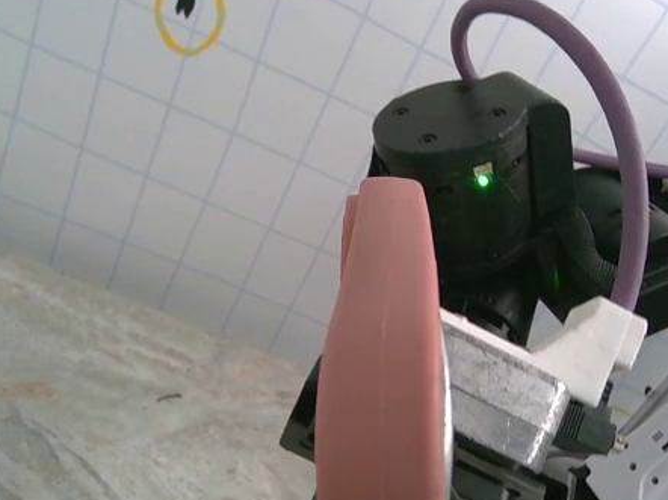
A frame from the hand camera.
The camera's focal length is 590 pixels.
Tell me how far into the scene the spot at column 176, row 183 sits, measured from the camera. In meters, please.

0.686

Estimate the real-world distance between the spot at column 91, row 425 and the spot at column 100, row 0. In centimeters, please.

40.8

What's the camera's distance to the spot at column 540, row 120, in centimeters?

21.6

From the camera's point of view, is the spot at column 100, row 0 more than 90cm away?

No.

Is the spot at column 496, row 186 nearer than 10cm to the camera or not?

No.

